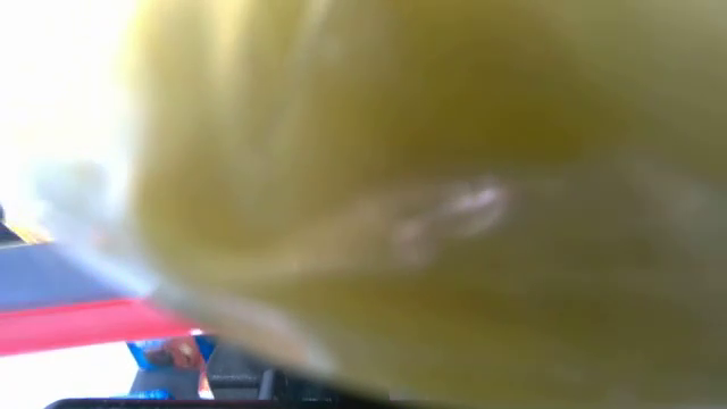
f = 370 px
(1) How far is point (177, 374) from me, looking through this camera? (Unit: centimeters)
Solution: ~65.1 cm
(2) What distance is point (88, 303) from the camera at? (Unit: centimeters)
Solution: ~30.0 cm
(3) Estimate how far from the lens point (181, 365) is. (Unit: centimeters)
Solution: ~64.4 cm
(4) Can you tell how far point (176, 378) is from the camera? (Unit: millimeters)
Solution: ~644 mm
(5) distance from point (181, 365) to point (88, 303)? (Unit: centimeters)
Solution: ~40.5 cm
